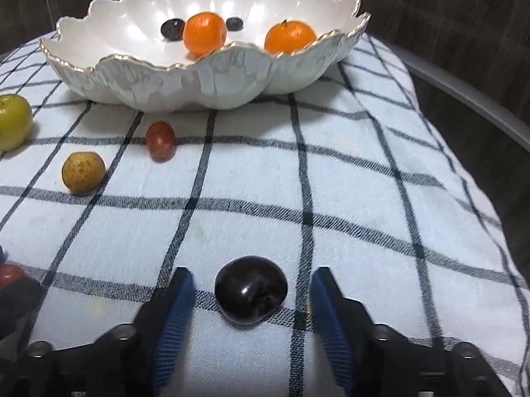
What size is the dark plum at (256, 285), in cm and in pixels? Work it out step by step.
Actual size ≈ 2.8 cm
Opposite edges: (218, 307), (282, 271)
Apparent size = √((282 - 218)² + (307 - 271)²) = 73 px
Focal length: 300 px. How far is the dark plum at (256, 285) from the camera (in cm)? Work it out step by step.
Depth = focal length × actual size / apparent size = 300 × 2.8 / 73 = 11.5 cm
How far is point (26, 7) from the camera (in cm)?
40.3
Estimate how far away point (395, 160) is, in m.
0.175
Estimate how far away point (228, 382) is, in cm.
10.0
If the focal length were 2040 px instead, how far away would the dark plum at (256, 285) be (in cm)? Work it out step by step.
Depth = focal length × actual size / apparent size = 2040 × 2.8 / 73 = 78.2 cm
